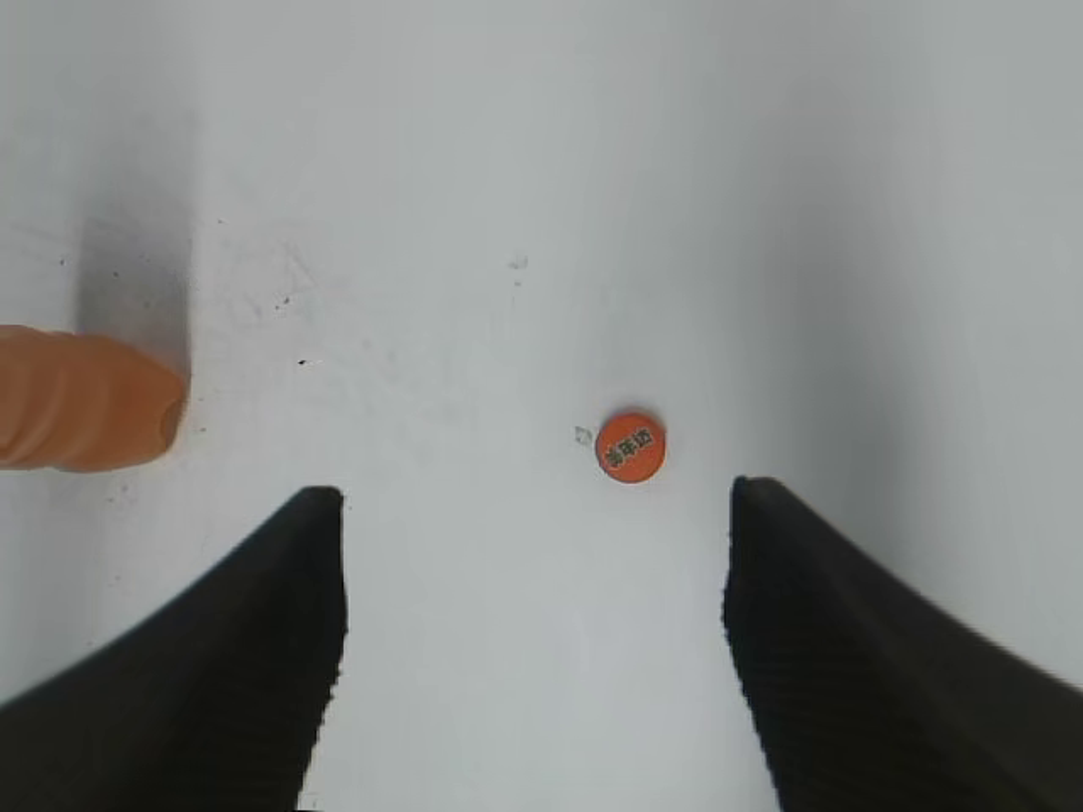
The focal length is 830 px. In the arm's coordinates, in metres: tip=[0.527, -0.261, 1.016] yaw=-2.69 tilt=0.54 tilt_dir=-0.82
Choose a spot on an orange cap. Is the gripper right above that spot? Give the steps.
Orange cap: pixel (630, 447)
Spot straight below the gripper: (623, 483)
Error right in the image ~ 0.003 m
Error up in the image ~ 0.014 m
Image right, in the arm's axes = (cos(yaw), sin(yaw)) = (cos(-2.69), sin(-2.69)) = (-0.900, -0.436)
Image up, in the arm's axes = (-sin(yaw), cos(yaw)) = (0.436, -0.900)
Move = error right * image right + error up * image up = 0.003 * (-0.900, -0.436) + 0.014 * (0.436, -0.900) = (0.003, -0.014) m
Goal = tip + move = (0.527, -0.261) + (0.003, -0.014) = (0.530, -0.275) m
Distance to move = sqrt(0.003**2 + (-0.014)**2) = 0.014 m
Lined up (within 0.02 m)? 0.014 < 0.02, so yes
